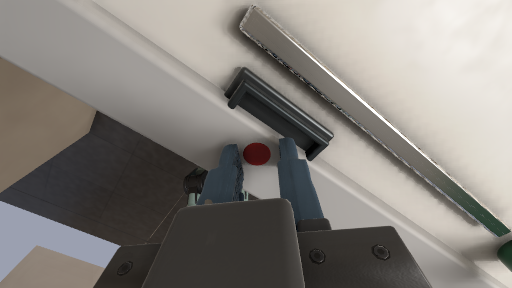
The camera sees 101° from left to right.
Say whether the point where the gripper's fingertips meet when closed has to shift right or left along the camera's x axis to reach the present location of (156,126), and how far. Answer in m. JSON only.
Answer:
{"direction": "left", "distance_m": 0.075}

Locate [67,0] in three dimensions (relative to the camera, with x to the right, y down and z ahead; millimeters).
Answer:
(-103, -78, 115)

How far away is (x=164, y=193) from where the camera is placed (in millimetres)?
1465

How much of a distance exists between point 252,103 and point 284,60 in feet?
0.125

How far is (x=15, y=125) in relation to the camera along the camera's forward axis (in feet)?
2.236

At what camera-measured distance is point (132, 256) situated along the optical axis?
0.235 ft

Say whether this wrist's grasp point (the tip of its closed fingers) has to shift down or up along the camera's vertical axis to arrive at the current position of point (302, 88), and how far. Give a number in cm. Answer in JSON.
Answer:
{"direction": "up", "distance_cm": 5.1}

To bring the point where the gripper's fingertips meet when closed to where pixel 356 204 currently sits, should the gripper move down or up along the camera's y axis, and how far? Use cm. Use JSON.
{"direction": "down", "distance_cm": 4.5}

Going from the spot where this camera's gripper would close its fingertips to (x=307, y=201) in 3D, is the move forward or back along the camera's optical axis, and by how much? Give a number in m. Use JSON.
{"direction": "back", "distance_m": 0.065}

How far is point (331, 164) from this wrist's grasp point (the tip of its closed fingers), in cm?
7.4

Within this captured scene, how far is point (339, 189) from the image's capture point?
0.180m

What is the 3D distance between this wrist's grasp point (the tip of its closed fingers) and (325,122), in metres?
0.060

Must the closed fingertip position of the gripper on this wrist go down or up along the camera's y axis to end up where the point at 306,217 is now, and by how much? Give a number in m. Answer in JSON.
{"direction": "down", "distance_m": 0.020}

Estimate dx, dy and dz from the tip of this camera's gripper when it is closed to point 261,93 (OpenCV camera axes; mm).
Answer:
(0, -43, -17)

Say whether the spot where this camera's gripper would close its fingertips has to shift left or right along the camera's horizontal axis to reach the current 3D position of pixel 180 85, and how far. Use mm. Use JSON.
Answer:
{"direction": "left", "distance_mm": 52}

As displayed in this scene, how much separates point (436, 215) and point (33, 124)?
113.1 centimetres

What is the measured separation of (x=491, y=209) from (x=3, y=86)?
3.291 ft

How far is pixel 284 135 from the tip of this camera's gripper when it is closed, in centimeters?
2.7

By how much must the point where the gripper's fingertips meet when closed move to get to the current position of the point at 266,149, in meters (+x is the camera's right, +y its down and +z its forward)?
(0.005, -0.005, 0.002)

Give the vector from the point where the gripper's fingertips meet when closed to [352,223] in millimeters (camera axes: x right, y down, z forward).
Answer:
(89, 67, 45)
